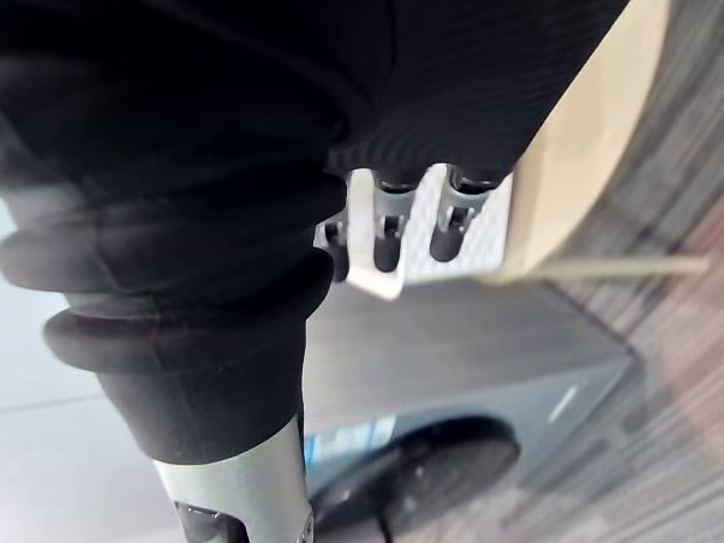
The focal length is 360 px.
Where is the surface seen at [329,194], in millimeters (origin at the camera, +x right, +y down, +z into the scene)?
(-6, -15, 71)

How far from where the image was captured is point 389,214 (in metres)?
0.15

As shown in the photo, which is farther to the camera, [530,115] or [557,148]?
[557,148]

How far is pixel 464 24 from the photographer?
0.06 m

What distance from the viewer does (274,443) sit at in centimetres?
7.5

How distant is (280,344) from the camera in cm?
6.9

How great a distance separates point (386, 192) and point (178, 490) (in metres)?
0.11

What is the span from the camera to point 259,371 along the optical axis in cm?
6.8

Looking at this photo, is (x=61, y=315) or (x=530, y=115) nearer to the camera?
(x=61, y=315)

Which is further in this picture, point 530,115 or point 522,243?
point 522,243

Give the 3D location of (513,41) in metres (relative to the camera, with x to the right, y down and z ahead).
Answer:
(0.025, -0.038, 0.062)

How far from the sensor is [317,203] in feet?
0.22

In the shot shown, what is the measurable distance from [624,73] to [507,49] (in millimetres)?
319

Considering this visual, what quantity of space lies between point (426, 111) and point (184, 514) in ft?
0.33

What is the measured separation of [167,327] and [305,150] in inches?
1.42

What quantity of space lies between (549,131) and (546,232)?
0.277 ft

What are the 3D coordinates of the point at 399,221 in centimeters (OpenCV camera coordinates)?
(1.6, -2.1, 15.7)

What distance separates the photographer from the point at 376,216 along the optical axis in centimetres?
15.6

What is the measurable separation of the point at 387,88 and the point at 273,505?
0.288 ft

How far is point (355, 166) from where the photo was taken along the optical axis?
0.09 m

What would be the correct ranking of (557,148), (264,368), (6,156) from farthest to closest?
(557,148) > (264,368) > (6,156)

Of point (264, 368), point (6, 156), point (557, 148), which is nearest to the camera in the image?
point (6, 156)

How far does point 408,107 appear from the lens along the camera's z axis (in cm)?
7.4
